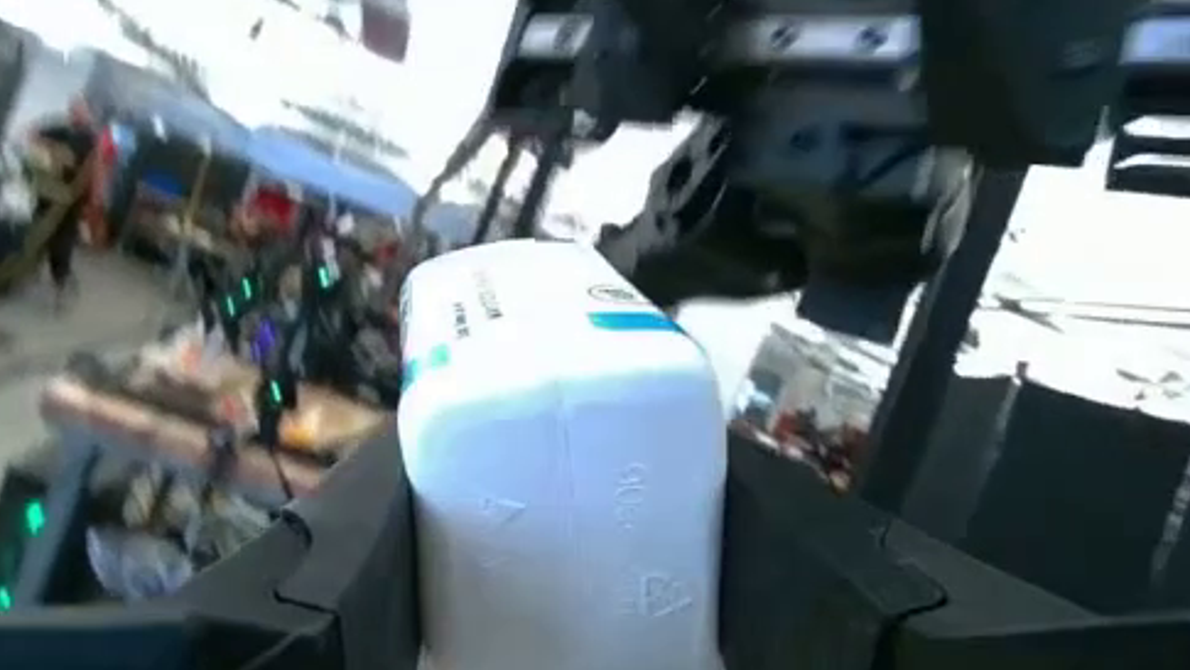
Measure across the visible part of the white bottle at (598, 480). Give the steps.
Physical size: about 3.4 cm
Opposite edges: (418, 503), (724, 465)
Apparent size = sqrt((724 - 418)^2 + (503 - 465)^2) = 308 px
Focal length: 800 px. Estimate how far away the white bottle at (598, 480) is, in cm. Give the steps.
Depth = focal length * physical size / apparent size = 800 * 3.4 / 308 = 8.8 cm
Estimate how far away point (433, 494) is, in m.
0.084
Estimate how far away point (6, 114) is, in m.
4.677
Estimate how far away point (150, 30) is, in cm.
462.7
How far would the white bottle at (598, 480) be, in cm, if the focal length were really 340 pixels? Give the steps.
Depth = focal length * physical size / apparent size = 340 * 3.4 / 308 = 3.8 cm
